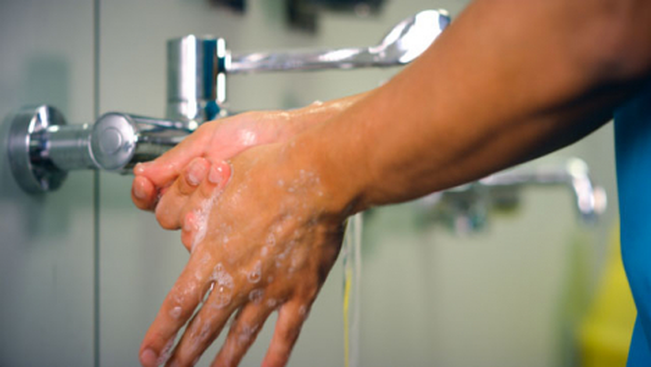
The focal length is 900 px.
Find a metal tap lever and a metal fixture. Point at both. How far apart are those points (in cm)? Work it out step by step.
Metal tap lever: at (352, 57), depth: about 60.8 cm
Metal fixture: at (184, 106), depth: about 63.4 cm
Difference across the image: about 12.1 cm
Depth difference = 63.4 - 60.8 = 2.6 cm
Total distance = sqrt(difference across the image^2 + depth difference^2) = sqrt(12.1^2 + 2.6^2) = 12.4 cm
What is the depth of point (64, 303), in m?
0.64
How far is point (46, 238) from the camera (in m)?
0.62
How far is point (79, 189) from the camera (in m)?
0.65
